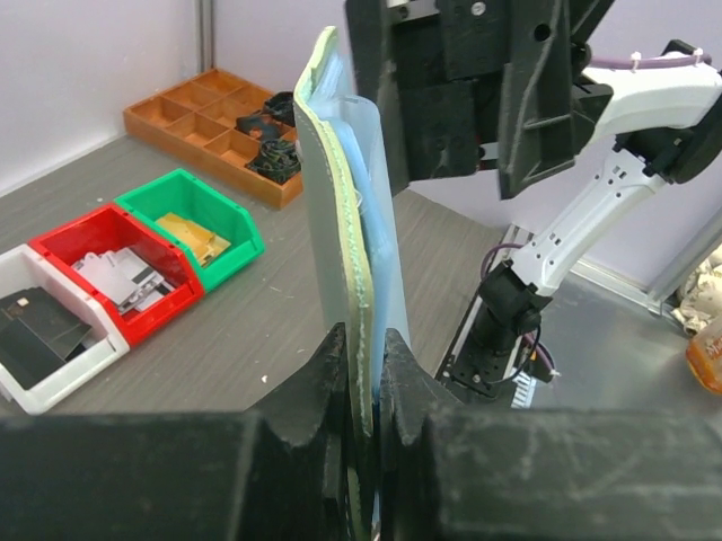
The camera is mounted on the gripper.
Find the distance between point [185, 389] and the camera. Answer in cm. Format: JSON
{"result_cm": 59.5}

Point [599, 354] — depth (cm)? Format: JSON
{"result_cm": 77.1}

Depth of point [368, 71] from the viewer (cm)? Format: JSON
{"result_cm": 24.2}

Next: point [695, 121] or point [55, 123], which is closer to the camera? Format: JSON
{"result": "point [695, 121]"}

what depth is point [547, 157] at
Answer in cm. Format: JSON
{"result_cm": 23.7}

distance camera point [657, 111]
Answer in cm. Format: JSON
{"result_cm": 43.2}

